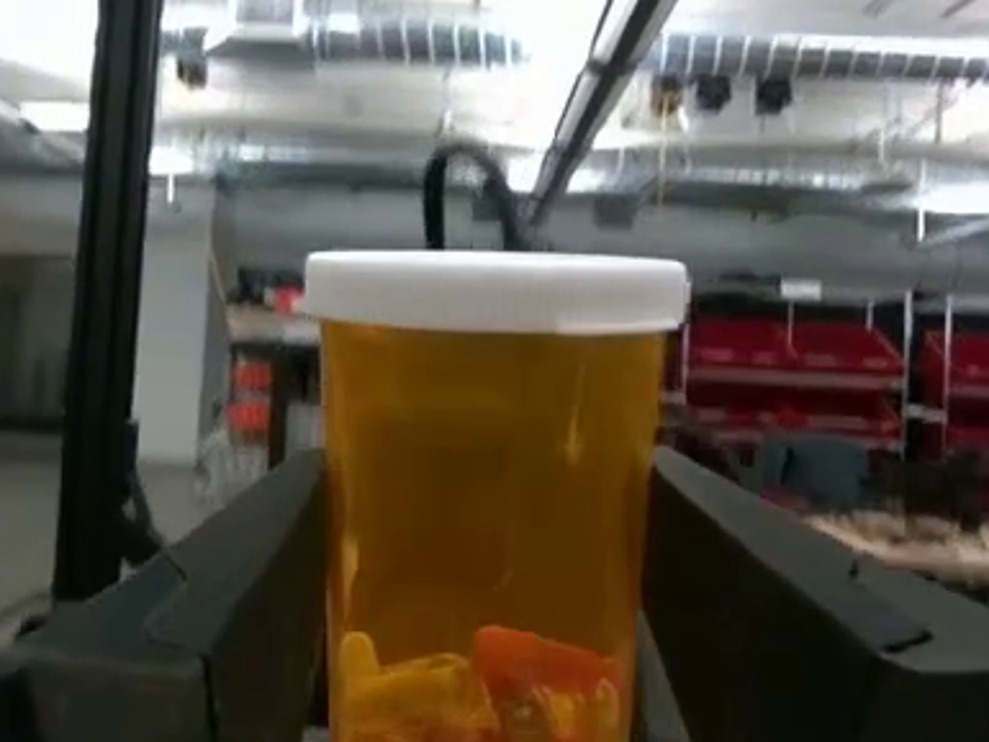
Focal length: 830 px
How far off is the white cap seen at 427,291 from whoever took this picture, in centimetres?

The camera sees the white cap seen at 427,291 at a depth of 8.5 centimetres.

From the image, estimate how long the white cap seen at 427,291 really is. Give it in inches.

A ruler laid along the white cap seen at 427,291 would read about 1.7 inches.

